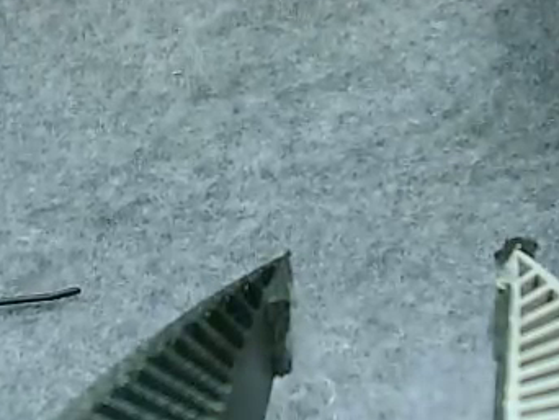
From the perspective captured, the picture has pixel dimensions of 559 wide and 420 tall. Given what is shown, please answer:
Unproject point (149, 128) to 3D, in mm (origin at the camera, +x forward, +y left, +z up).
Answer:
(220, 39, 24)

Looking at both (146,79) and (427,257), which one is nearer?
(427,257)

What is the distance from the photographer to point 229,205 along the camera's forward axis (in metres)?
0.21

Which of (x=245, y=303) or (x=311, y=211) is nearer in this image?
(x=245, y=303)

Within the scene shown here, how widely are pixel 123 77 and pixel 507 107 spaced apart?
114mm

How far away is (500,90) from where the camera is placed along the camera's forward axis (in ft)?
0.66

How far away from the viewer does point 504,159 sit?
0.20 m

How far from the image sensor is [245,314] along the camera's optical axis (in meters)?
0.12

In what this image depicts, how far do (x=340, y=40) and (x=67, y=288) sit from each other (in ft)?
0.35

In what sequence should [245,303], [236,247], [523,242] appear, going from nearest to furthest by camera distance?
1. [245,303]
2. [523,242]
3. [236,247]

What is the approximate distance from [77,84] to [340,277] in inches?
4.03

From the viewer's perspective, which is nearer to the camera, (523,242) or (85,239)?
(523,242)

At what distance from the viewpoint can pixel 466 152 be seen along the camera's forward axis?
198 mm

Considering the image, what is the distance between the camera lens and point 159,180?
21.6 centimetres

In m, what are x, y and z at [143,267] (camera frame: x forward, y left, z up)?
(0.210, 0.038, -0.016)

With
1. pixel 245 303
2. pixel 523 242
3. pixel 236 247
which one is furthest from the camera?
pixel 236 247

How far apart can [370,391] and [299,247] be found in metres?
0.04

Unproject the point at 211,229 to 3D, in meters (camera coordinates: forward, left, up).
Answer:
(0.208, 0.019, -0.005)

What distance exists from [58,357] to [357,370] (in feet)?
0.27

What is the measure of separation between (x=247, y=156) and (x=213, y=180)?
1.2cm

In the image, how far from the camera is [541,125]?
0.640 feet

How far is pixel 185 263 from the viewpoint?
208 millimetres

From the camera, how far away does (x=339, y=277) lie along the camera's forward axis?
0.20m
